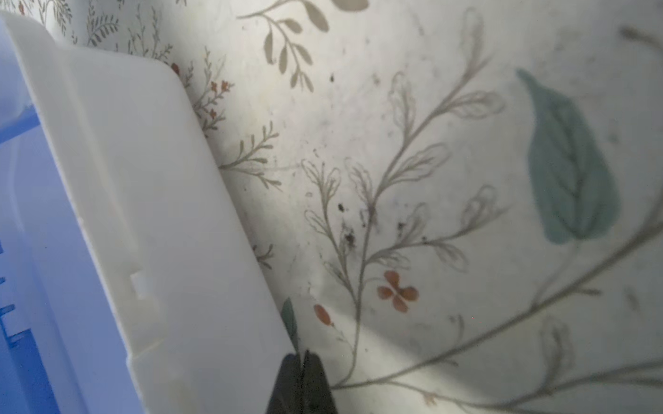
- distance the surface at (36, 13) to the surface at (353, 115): 27.4cm
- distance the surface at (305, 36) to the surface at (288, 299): 9.0cm
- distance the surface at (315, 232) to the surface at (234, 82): 6.0cm
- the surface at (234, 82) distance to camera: 11.5cm
